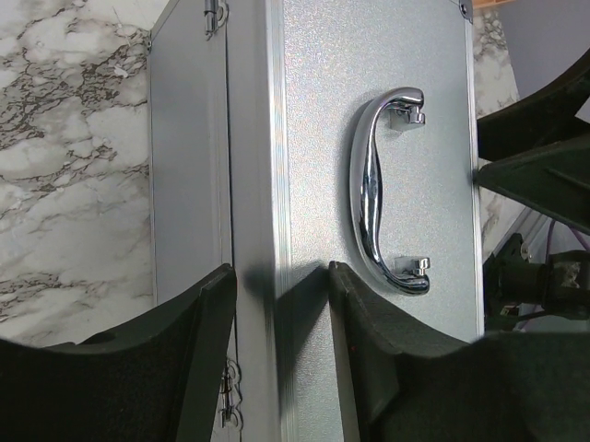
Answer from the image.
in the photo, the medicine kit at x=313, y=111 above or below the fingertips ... Above.
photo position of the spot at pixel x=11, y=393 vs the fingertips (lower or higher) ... Lower.
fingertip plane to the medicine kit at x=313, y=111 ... 4.5 centimetres.
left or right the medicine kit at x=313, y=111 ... Right.
